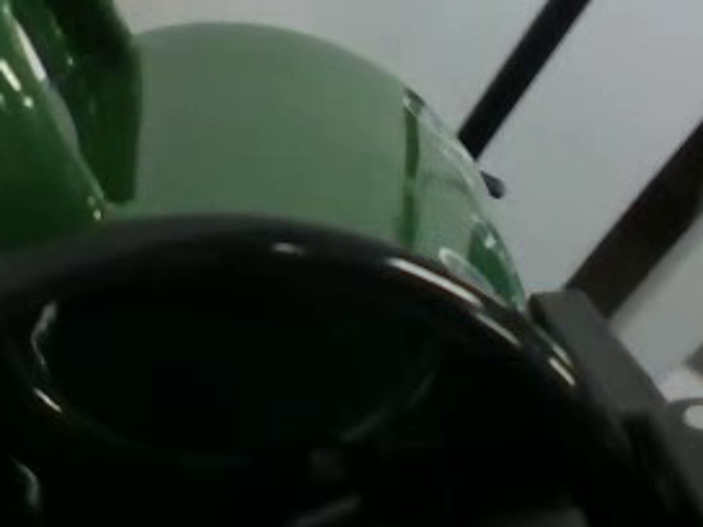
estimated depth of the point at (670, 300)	1149 millimeters
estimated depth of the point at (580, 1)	749 millimeters
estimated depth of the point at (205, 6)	1144 millimeters
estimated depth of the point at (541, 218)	1148 millimeters
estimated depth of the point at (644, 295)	1168 millimeters
